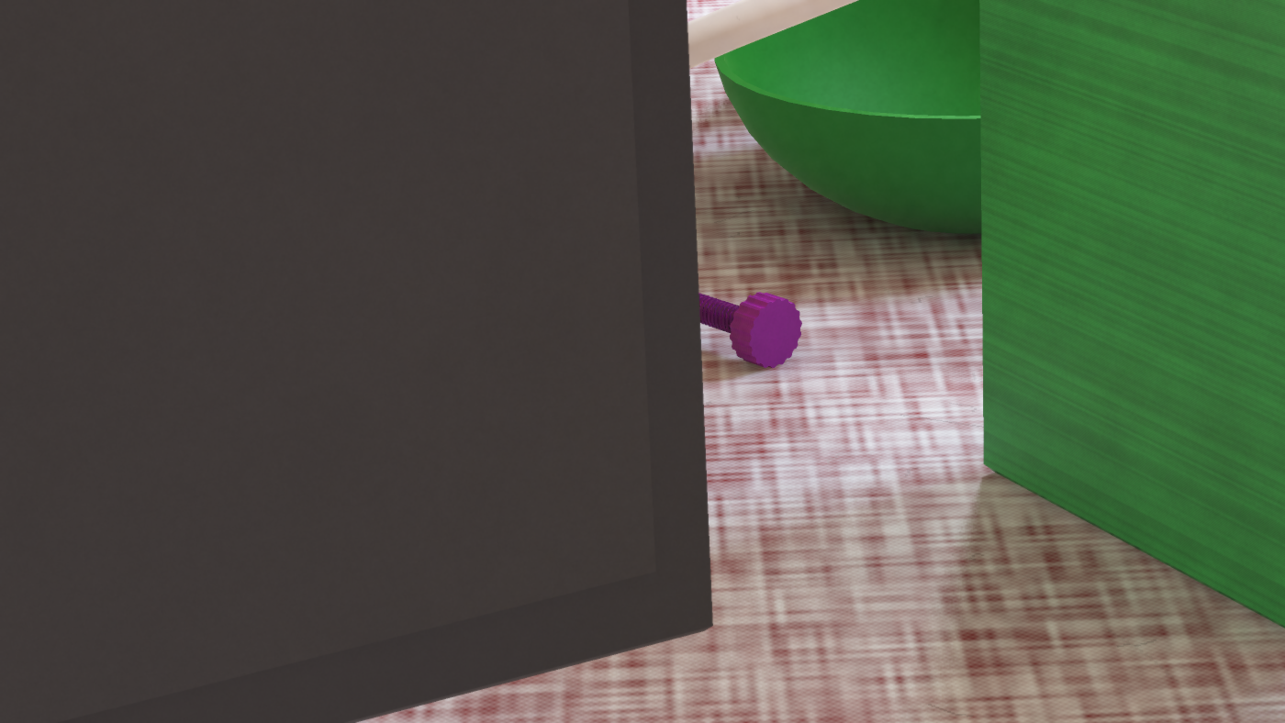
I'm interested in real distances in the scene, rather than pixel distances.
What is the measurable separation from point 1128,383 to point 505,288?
1.027 ft

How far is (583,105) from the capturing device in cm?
42.1

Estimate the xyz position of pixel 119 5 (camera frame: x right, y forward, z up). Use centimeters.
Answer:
(-6.4, 38.7, 4.4)

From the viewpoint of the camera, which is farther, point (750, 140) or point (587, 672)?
point (750, 140)

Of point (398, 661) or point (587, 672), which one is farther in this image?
point (587, 672)

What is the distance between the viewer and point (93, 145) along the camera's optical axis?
0.391 m

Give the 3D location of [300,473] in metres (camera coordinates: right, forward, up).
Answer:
(-0.045, 0.418, -0.015)

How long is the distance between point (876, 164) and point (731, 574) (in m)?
0.218

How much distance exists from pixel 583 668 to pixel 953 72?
1.315 ft

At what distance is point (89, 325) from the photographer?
0.398 m

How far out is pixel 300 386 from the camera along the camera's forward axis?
41.4cm

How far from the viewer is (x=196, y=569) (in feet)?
1.361

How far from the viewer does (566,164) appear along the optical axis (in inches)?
16.63

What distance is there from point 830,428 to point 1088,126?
5.18 inches

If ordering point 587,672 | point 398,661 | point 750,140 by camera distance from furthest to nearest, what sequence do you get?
point 750,140 → point 587,672 → point 398,661

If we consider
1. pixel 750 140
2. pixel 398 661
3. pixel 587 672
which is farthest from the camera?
pixel 750 140

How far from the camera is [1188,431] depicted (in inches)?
27.28

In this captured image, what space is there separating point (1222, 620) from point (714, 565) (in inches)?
4.59

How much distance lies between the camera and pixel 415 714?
2.168ft

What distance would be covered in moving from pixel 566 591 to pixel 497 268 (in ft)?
0.163

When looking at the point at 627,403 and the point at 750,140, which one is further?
the point at 750,140

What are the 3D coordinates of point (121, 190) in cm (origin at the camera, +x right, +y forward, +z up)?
(-6.5, 39.4, 2.1)

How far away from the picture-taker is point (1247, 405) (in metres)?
0.672
